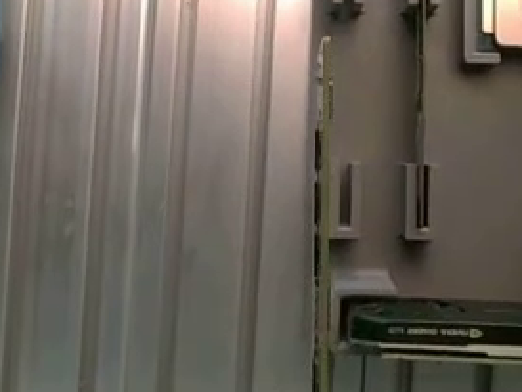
- Determine whether the broader green expansion card seen at 500,328 is positioned farther from the camera than the point at 501,96.
Options: No | Yes
- No
- How far does the point at 467,37 lie from the point of view of this shot?
Options: 0.36m | 0.62m | 0.20m | 0.12m
- 0.36m
- How long would a straight line from the broader green expansion card seen at 500,328 to the holder seen at 500,184 be?
Options: 0.20m | 0.09m
- 0.09m
- Report the depth value at the holder seen at 500,184.
Options: 0.37m | 0.99m | 0.60m | 1.61m
- 0.37m
- Say the depth of the point at 511,157.
Options: 0.65m | 1.16m | 0.21m | 0.37m
- 0.37m
- Quick one: depth of the point at 358,83?
Options: 0.37m | 0.53m
- 0.37m
